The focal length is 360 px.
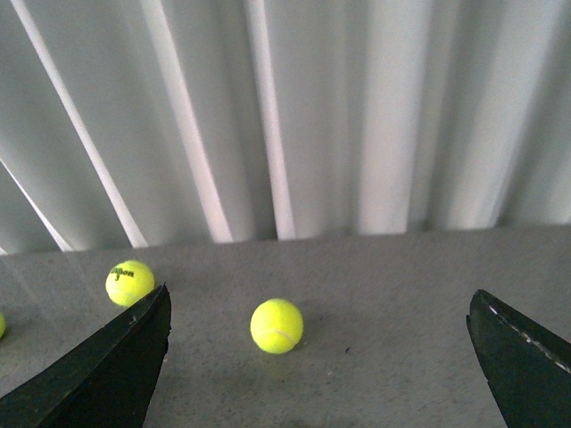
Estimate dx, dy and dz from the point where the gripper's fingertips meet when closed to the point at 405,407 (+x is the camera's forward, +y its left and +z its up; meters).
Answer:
(0.303, -0.129, -0.195)

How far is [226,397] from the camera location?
43.1 centimetres

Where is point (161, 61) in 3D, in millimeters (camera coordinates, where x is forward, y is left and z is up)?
(470, 166, 210)

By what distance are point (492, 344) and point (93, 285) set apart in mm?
652

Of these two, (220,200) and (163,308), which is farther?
(220,200)

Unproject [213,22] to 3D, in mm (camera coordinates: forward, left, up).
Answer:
(453, 93, 251)

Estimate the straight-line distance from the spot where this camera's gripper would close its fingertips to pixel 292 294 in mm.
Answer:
466

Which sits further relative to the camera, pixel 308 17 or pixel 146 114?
pixel 146 114

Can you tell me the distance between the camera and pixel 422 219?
2.196 feet

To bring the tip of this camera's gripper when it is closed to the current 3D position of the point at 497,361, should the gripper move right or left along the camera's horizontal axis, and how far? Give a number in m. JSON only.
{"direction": "right", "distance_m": 0.045}

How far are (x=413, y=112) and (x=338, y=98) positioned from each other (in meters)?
0.110

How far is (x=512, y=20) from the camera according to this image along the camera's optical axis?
44.2 cm

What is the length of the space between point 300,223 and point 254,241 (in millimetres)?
98

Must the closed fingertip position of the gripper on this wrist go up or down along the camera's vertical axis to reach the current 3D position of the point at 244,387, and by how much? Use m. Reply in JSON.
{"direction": "down", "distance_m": 0.188}

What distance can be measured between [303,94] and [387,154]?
0.164 m

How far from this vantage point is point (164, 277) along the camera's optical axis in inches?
24.11

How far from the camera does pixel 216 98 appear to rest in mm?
502

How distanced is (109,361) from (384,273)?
547 mm

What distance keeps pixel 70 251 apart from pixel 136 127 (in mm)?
310

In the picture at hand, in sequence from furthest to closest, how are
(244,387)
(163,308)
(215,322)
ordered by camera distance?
(215,322)
(244,387)
(163,308)

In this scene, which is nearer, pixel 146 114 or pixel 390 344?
pixel 390 344

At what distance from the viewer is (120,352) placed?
0.075m

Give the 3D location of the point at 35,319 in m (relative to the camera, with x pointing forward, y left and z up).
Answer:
(0.561, 0.400, -0.162)

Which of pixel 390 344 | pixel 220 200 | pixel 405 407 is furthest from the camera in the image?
pixel 220 200

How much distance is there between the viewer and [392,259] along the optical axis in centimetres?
60.4

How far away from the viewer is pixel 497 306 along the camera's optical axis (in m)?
0.089

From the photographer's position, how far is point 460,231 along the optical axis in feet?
2.127
